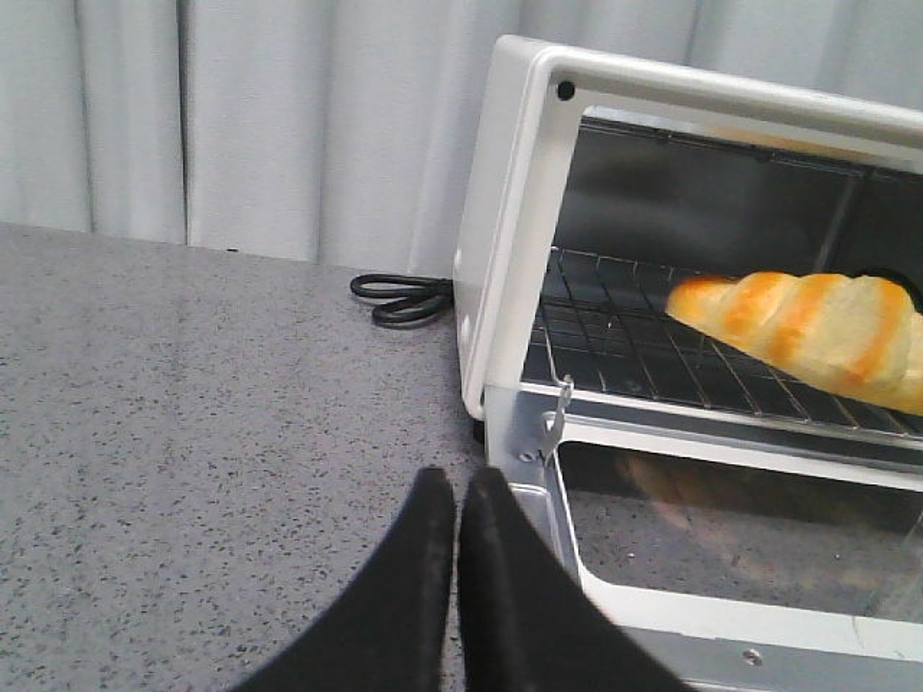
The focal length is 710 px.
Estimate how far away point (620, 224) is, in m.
0.508
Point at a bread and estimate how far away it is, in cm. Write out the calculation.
Position in the image: (844, 335)
Opposite edges: (791, 373), (817, 274)
Apparent size = √((817 - 791)² + (373 - 274)²) = 102 px
Actual size ≈ 5.1 cm
Depth = focal length × actual size / apparent size = 710 × 5.1 / 102 = 35.5 cm
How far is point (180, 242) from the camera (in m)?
0.604
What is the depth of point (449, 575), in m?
0.084
